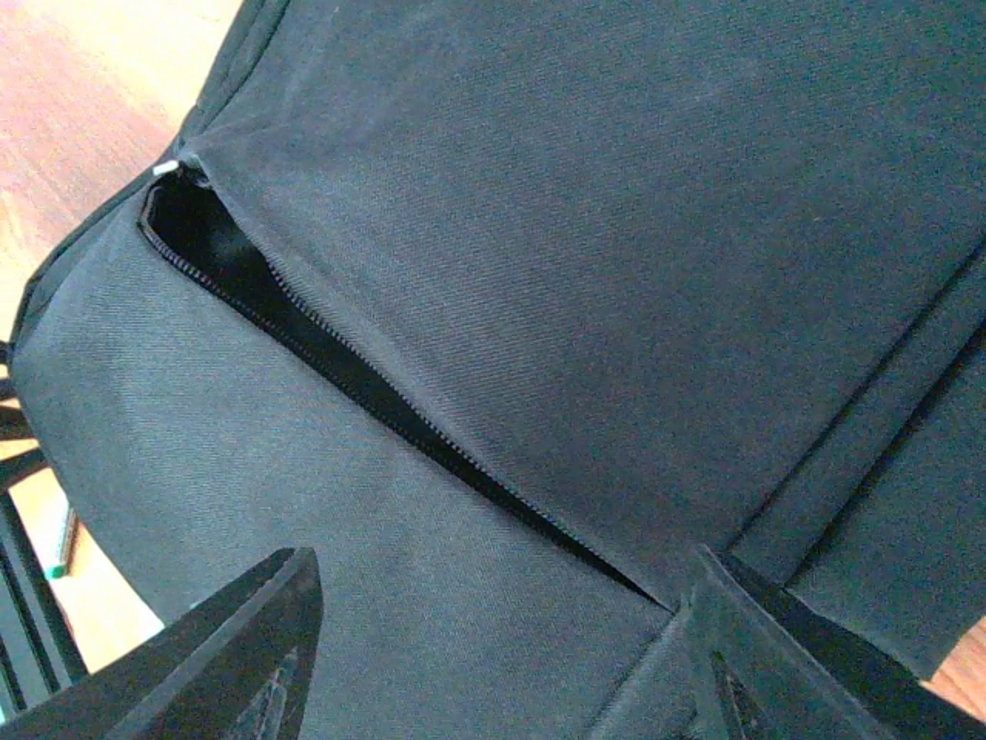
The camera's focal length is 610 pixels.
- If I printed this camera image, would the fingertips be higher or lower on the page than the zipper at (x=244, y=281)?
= lower
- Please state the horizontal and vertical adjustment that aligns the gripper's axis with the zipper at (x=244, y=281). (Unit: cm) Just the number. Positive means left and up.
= +7.3, +2.1
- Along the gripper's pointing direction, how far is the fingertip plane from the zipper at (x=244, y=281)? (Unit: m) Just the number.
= 0.090
